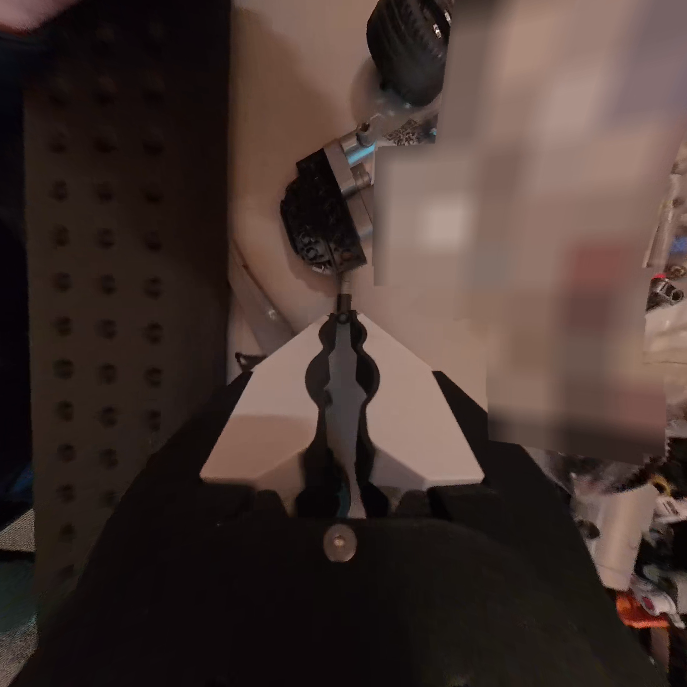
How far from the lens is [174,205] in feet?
0.448

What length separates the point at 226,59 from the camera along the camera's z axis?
0.462 ft

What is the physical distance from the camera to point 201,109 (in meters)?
0.136

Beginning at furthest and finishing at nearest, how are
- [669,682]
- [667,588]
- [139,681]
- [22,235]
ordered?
1. [22,235]
2. [669,682]
3. [667,588]
4. [139,681]

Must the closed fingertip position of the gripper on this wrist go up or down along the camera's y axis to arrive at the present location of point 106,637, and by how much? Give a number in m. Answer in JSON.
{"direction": "down", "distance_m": 0.055}

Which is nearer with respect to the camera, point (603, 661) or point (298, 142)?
point (603, 661)

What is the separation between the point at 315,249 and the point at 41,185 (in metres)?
0.133

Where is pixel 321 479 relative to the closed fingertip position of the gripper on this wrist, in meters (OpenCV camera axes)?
(-0.012, 0.087, 0.001)

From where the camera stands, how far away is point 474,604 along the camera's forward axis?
4.3 cm

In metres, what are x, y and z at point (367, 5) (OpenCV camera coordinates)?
(0.012, -0.174, 0.148)

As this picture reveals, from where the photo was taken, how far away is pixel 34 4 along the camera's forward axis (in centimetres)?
12.2

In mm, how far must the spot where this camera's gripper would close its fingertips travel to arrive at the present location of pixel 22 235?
275

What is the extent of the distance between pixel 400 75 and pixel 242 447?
16.2cm

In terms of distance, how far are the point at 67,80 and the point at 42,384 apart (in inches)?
5.68

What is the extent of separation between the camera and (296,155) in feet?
0.506

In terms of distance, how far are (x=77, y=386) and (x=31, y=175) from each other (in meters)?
0.103

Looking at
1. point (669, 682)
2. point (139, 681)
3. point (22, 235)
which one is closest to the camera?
point (139, 681)

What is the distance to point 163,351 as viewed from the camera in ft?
0.461

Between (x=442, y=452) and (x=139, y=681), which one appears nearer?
(x=139, y=681)

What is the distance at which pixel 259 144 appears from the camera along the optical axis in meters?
0.154

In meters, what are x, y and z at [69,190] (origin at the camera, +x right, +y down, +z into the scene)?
(-0.130, -0.072, 0.137)

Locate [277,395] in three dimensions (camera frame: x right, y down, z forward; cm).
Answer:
(-2.0, 1.5, 8.5)

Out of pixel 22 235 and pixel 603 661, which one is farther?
pixel 22 235

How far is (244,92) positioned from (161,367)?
14.9 centimetres

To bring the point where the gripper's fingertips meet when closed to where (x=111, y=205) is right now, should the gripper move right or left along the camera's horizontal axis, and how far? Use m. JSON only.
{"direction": "left", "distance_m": 0.110}

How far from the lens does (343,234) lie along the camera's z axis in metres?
0.138

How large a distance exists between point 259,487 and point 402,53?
0.552 ft
